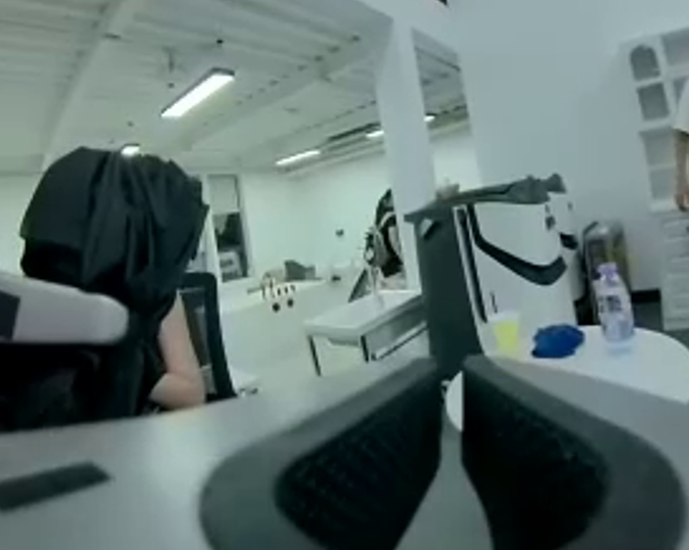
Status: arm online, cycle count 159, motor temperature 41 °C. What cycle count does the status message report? 159 cycles
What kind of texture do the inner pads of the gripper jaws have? The dark inner pads have a fine, bumpy grid-like texture.
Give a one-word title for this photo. Workspace
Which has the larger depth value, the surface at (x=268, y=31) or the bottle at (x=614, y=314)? surface at (x=268, y=31)
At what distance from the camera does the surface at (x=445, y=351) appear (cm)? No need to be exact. 189
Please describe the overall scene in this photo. A gripper with two dark jaws points into a bright, white-walled room with strip lights on the ceiling. Someone sits on the left, with black fabric hiding the head and upper body. Several items stand on a white table to the right.
